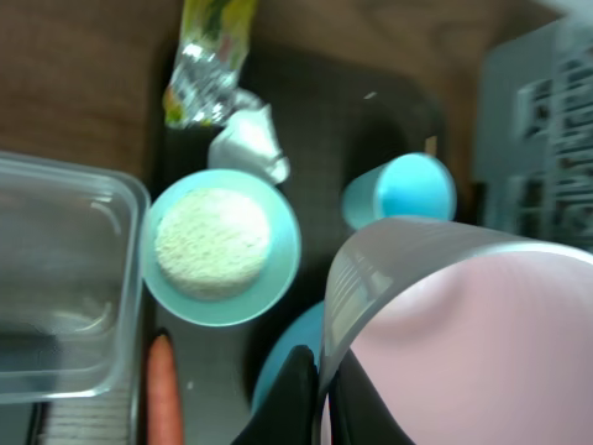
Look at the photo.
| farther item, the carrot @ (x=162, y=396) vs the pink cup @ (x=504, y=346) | the carrot |
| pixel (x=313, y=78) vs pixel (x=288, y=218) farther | pixel (x=313, y=78) |
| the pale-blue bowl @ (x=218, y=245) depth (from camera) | 34.5 centimetres |
